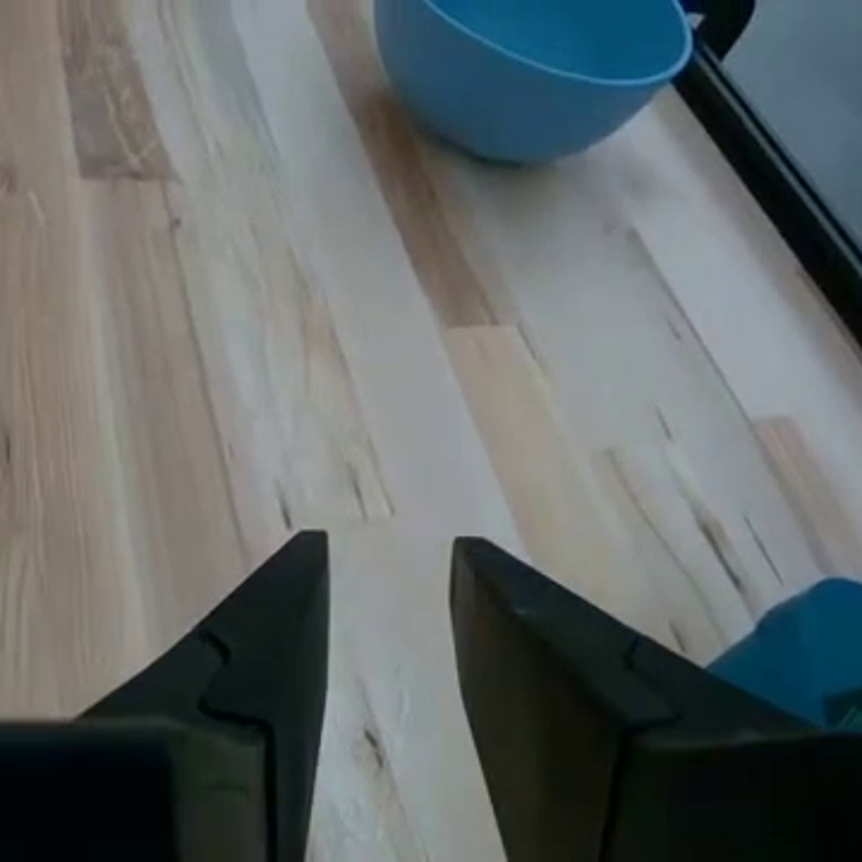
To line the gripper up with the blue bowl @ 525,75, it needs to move seven centimetres to the right.
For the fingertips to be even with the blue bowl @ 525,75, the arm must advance twenty-five centimetres.
